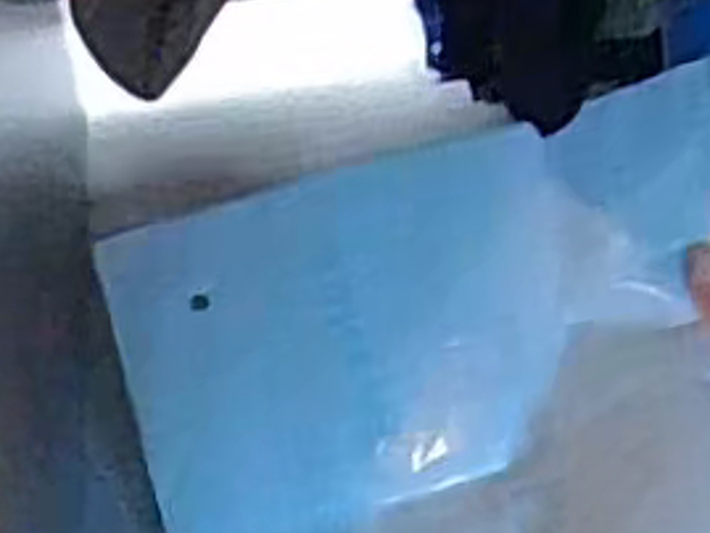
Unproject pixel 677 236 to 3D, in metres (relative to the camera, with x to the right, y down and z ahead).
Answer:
(0.117, -0.011, 0.568)

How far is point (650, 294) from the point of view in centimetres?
56.5

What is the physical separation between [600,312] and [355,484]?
0.109 m

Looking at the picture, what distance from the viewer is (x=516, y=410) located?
0.564 m

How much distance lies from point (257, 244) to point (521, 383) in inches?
4.57

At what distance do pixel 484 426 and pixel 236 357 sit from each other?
0.098 m

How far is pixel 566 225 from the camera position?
586 mm

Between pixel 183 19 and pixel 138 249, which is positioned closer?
pixel 183 19

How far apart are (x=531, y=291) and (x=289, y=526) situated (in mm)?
125

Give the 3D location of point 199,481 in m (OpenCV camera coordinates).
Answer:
(-0.057, 0.079, 0.573)

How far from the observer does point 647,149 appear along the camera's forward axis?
58.0 centimetres

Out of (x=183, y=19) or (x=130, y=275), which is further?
(x=130, y=275)

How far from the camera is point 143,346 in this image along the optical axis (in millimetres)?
590

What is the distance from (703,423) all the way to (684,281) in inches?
2.45

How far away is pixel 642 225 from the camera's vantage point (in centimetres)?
57.5

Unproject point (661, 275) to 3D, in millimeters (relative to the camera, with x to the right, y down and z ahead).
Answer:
(111, 3, 566)

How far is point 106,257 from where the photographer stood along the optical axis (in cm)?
59.9

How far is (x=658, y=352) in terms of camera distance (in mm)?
551

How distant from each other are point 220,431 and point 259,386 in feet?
0.074

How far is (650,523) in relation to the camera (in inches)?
19.52
